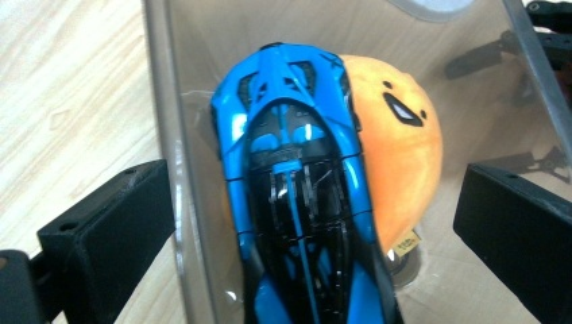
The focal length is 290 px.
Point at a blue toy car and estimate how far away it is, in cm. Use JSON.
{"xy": [319, 280], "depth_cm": 11.5}
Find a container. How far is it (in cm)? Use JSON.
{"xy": [501, 107], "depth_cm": 25.9}
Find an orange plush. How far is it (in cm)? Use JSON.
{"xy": [399, 134], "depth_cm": 15.4}
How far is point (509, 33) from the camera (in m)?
0.224
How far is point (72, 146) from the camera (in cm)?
24.3
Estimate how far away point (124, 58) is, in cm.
26.0
